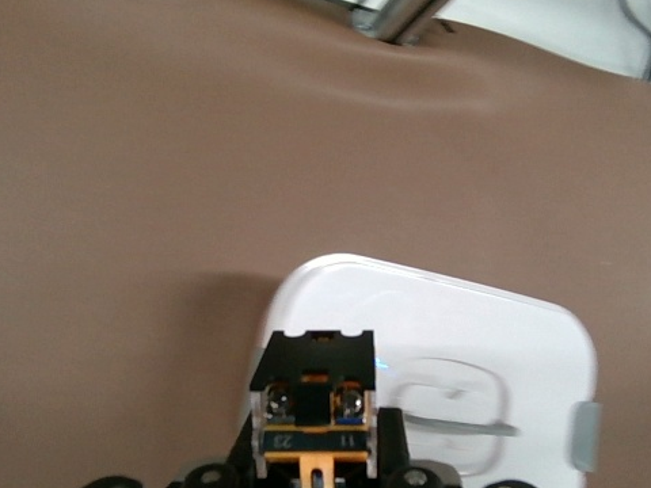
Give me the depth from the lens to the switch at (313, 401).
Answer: ~11.7 centimeters
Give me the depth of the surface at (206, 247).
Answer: ~53.6 centimeters
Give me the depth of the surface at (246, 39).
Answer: ~57.3 centimeters
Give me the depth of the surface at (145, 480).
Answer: ~49.4 centimeters
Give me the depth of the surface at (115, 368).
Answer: ~49.8 centimeters
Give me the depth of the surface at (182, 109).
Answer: ~54.4 centimeters
